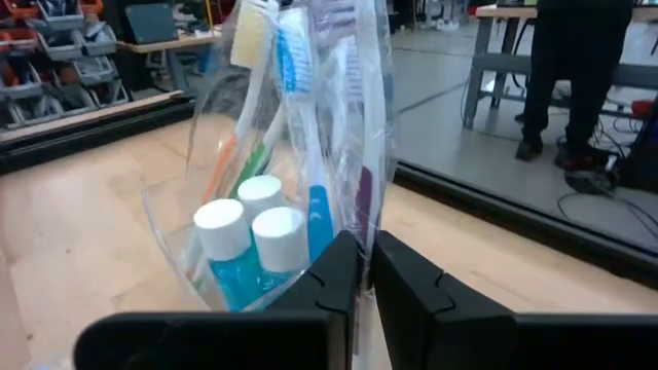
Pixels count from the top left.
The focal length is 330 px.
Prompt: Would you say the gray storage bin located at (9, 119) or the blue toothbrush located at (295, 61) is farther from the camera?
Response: gray storage bin

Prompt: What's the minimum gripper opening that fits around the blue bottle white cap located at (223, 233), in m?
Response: 0.021

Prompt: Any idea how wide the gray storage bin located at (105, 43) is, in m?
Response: 0.152

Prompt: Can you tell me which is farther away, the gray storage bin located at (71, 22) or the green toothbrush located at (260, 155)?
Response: gray storage bin

